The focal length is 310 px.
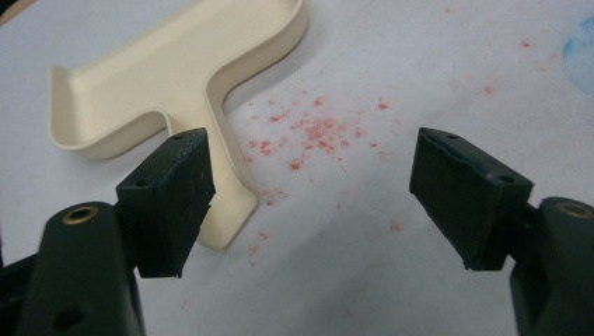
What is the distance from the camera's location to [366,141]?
142mm

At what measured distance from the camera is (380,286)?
0.116 m

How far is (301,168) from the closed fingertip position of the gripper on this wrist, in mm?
38

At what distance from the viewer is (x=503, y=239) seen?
7.4 cm

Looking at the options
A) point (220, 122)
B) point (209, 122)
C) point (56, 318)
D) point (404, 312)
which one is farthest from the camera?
point (209, 122)

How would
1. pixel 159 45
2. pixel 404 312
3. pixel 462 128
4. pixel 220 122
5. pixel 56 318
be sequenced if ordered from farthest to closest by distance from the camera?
pixel 159 45, pixel 220 122, pixel 462 128, pixel 404 312, pixel 56 318

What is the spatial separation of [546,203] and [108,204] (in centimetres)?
10.7

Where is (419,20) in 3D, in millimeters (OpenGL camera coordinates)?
(65, 79, -160)

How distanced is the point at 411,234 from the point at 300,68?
0.106 meters

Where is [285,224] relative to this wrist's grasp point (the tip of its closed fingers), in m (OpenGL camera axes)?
(-0.010, -0.030, -0.029)

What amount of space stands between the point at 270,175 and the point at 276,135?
0.074 ft

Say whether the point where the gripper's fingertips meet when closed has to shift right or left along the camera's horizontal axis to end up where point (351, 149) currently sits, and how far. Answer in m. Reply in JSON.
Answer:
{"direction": "right", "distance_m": 0.020}

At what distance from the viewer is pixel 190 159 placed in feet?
0.305

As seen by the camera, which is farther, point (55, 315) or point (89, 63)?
point (89, 63)

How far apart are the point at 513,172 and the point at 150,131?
174 mm

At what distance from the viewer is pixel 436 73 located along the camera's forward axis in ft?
0.475

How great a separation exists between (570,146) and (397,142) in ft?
0.210

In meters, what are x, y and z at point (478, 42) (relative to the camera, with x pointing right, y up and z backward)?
(0.087, 0.061, -0.145)

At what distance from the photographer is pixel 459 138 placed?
0.092 meters

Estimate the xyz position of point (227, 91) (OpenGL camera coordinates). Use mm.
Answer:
(-40, 44, -174)

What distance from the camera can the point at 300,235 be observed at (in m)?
0.133

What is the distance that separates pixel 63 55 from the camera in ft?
0.820

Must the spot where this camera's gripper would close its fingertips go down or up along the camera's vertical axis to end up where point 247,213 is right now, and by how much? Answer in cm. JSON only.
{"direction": "down", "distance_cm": 2.6}

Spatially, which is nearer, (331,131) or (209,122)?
(331,131)

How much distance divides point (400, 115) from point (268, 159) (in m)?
0.066

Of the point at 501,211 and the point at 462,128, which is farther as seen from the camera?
the point at 462,128

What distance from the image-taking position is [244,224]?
14.2 cm
